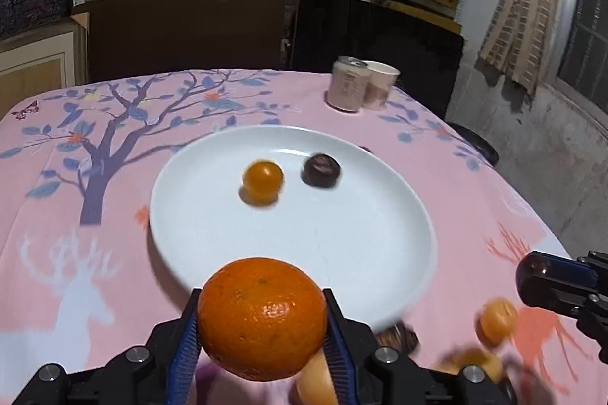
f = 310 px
* **the large orange at (261, 312) camera range:** 90 mm.
* **grip width for the large orange at (261, 312):** 43 mm.
* **lens-to-white plate at (363, 238) distance:** 277 mm.
* **straight-line distance the large orange at (261, 312) to the white plate at (363, 238):** 211 mm.
